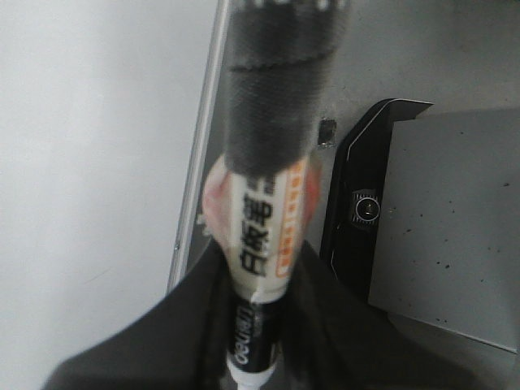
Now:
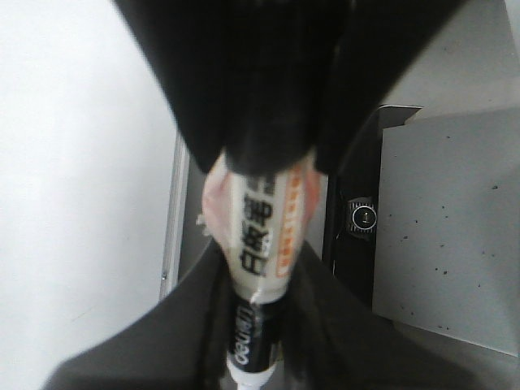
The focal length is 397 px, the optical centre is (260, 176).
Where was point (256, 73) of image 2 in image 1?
moved
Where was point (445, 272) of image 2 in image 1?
[447, 266]
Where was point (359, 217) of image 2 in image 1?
[362, 208]
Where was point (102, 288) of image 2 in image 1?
[116, 250]
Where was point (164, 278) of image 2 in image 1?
[177, 248]
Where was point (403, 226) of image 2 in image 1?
[407, 219]
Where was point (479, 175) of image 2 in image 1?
[491, 172]
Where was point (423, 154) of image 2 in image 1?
[434, 149]
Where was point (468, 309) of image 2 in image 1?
[468, 304]
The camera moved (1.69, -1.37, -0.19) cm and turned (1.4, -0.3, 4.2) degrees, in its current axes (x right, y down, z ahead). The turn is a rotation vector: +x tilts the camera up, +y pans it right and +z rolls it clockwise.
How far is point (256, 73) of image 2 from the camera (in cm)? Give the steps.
Same point in image 1: it moved, so can't triangulate
Depth by eye ≈ 6.8 cm
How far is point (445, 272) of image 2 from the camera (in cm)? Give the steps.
Same point in image 1: (447, 266)
Lens distortion: small
Corrected for the turn = (447, 266) rotated by (-1.4, 0.3, -4.2) degrees = (457, 262)
Shift in x = 457 - 445 = 12 px
Pixels from centre = 457 - 260 = 197 px
Depth = (focal length * move right - pixels from centre * move ahead) / shift = (397 * 1.69 - 197 * (-0.19)) / 12 = (670.93 - (-37.43)) / 12 = 708.36 / 12 = 59.0 cm
